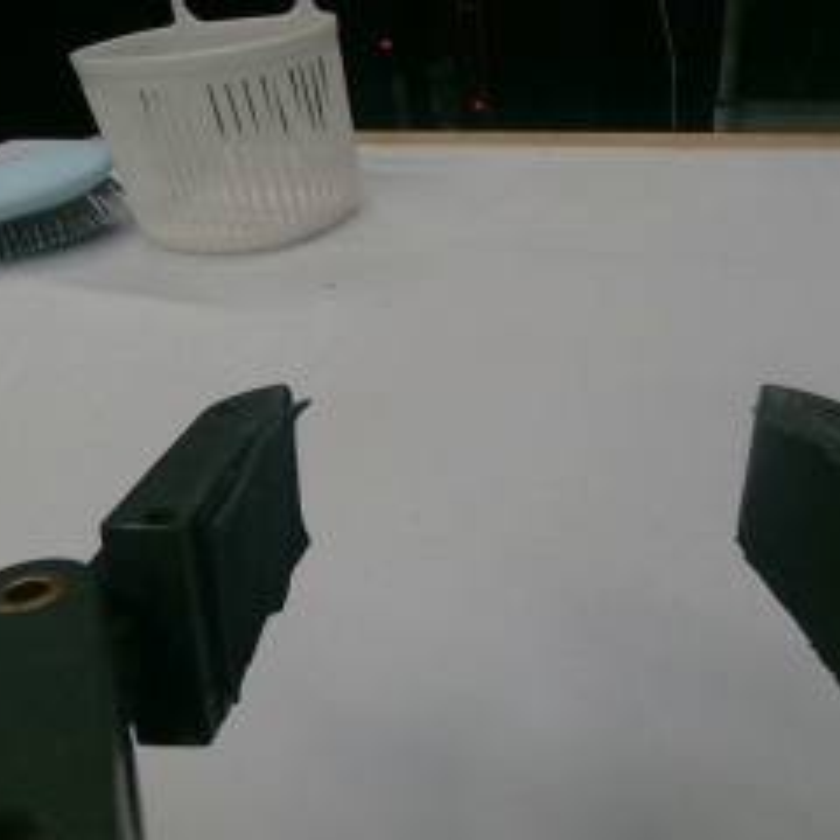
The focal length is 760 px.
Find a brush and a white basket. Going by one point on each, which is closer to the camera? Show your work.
Brush: at (15, 208), depth ≈ 39.8 cm
White basket: at (218, 96), depth ≈ 33.2 cm
Comparison: 33.2 < 39.8
Answer: white basket
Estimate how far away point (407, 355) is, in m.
0.281
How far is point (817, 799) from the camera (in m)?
0.136
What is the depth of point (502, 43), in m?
1.783
